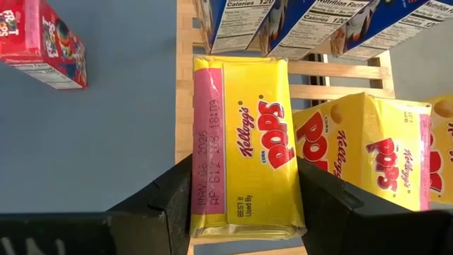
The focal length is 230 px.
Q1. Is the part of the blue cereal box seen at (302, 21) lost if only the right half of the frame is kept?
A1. No.

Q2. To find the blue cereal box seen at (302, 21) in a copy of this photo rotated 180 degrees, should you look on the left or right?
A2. Left.

